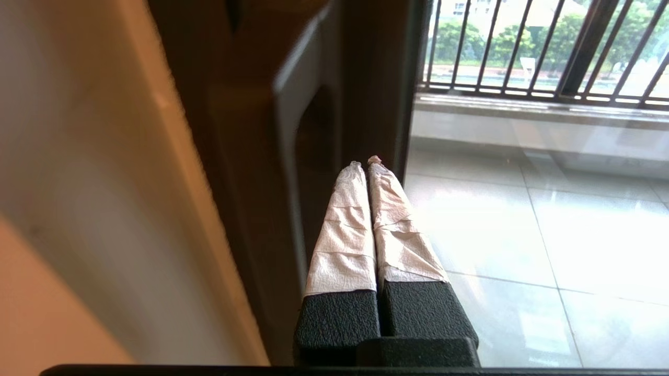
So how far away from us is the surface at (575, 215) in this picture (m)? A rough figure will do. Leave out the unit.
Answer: 1.5
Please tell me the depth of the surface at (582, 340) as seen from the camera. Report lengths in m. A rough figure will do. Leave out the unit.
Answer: 1.1
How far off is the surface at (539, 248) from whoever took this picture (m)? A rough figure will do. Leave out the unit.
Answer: 1.4
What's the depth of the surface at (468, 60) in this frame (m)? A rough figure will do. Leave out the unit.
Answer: 1.8
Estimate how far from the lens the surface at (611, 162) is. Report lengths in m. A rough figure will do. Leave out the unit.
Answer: 1.7
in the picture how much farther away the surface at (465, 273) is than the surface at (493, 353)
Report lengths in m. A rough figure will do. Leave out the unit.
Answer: 0.2
